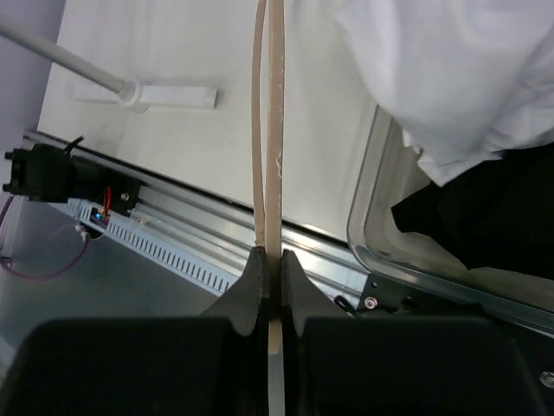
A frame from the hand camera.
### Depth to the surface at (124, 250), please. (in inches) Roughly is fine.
24

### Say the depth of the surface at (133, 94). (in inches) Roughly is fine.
23

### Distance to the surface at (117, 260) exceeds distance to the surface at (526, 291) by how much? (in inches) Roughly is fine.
11

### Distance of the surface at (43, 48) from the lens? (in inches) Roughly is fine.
18

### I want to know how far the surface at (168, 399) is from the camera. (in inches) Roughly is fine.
1

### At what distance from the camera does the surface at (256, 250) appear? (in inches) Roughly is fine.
5

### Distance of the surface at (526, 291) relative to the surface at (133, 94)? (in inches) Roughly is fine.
24

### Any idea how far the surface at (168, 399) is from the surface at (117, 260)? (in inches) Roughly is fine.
25

